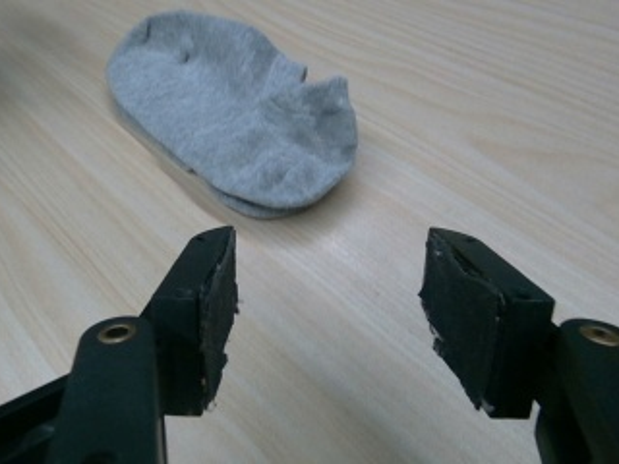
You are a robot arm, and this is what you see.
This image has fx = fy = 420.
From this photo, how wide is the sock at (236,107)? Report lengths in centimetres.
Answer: 8 centimetres.
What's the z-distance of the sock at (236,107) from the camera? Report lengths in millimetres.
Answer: 209 millimetres.
